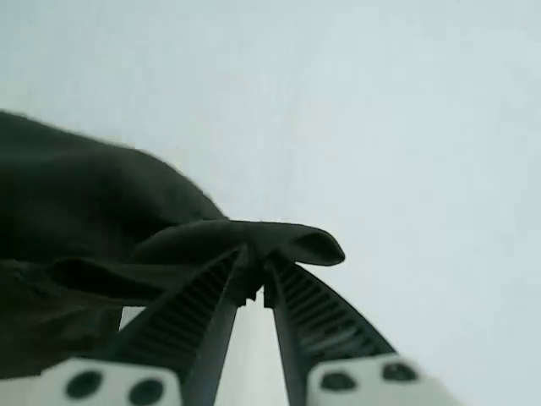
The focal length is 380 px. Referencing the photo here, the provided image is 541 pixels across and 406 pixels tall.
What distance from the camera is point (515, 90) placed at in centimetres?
36.9

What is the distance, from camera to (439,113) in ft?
1.12

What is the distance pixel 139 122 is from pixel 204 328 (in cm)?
20.9

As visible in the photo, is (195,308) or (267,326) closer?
(195,308)

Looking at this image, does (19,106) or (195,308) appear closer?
(195,308)

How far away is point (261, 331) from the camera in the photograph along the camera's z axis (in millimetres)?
263

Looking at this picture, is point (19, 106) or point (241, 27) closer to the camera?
point (19, 106)

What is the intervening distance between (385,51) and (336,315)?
11.68 inches

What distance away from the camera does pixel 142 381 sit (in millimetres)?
72

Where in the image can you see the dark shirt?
[93, 220]

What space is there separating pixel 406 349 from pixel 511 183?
18.3 cm

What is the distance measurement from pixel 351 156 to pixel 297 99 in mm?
62

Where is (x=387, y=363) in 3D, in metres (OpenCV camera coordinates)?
(0.022, 0.033, 0.078)

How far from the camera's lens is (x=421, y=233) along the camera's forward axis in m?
0.31

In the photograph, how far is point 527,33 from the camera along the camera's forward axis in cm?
38.6

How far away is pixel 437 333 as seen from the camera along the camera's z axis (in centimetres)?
30.0

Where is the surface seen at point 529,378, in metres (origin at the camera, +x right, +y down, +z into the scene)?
(0.208, 0.145, 0.315)

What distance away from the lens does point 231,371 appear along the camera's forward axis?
0.25 metres
